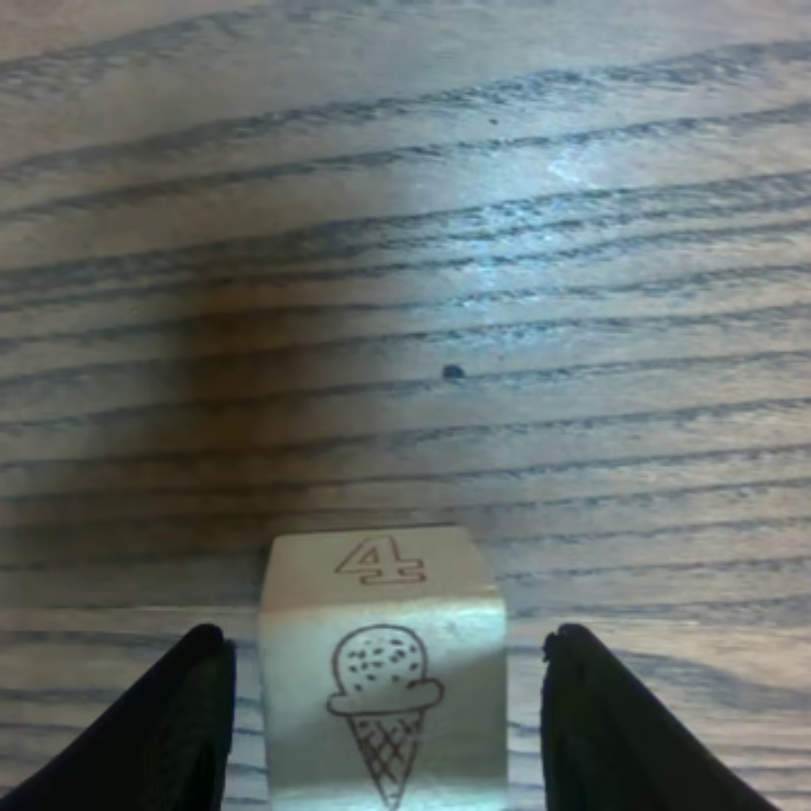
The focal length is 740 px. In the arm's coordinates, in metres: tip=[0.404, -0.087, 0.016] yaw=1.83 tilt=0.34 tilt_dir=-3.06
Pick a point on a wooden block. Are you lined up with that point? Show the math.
Wooden block: pixel (384, 609)
Where the gripper would land: (371, 665)
Offset right in the picture ≈ 0.002 m
Offset up in the picture ≈ 0.010 m
Picture right, in the arm's axes = (cos(yaw), sin(yaw)) = (cos(1.83), sin(1.83)) = (-0.256, 0.967)
Picture up, in the arm's axes = (-sin(yaw), cos(yaw)) = (-0.967, -0.256)
Move = offset right · picture right + offset up · picture up = 0.002 · (-0.256, 0.967) + 0.010 · (-0.967, -0.256) = (-0.010, -0.001) m
New position = tip + move = (0.404, -0.087) + (-0.010, -0.001) = (0.394, -0.088) m
Distance to move = √((-0.010)² + (-0.001)²) = 0.010 m
Lined up (within 0.02 m)? 0.010 < 0.02, so yes
